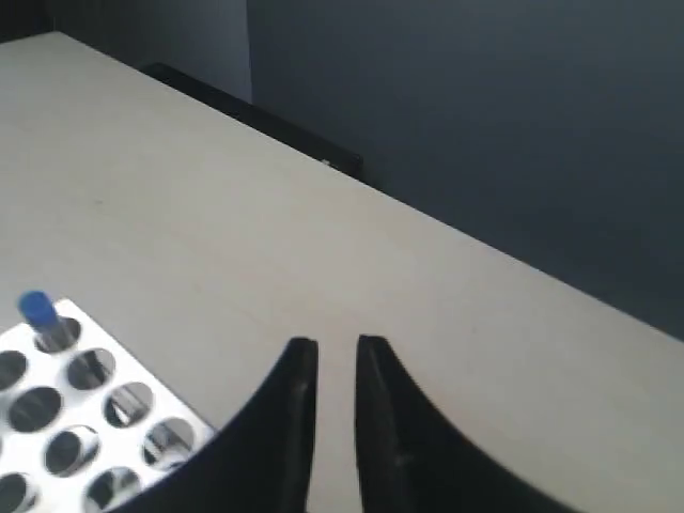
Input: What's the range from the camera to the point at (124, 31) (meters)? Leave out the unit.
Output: 1.335
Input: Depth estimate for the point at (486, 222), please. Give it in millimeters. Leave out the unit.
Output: 810
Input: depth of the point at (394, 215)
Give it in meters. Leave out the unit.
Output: 0.482
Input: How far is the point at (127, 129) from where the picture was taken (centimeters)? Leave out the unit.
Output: 55.6
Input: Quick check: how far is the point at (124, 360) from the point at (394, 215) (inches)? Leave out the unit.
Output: 11.7
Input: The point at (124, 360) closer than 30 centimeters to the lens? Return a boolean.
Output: true
